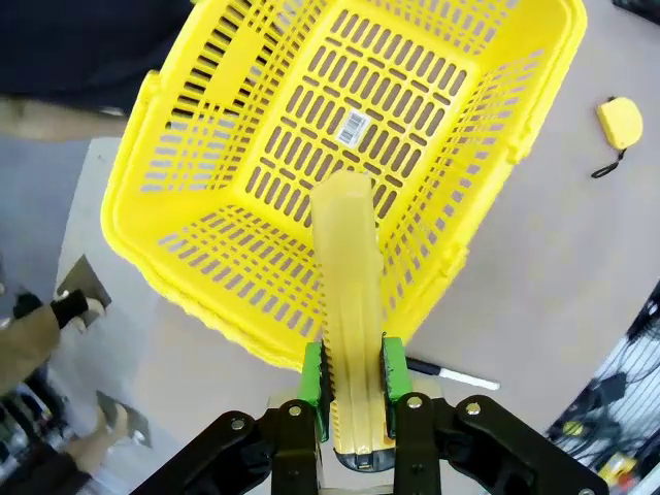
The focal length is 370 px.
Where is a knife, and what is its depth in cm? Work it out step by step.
Location: (350, 279)
Edge pixels: (324, 325), (381, 319)
Size in the image = sqrt((381 - 324)**2 + (325 - 319)**2) = 57 px
Real size ~ 2.1 cm
Distance = focal length * real size / size in the image = 370 * 2.1 / 57 = 13.6 cm
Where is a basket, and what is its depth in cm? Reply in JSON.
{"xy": [463, 186], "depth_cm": 25.8}
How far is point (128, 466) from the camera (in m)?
1.971
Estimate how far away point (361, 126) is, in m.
0.397
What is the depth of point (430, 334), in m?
0.447
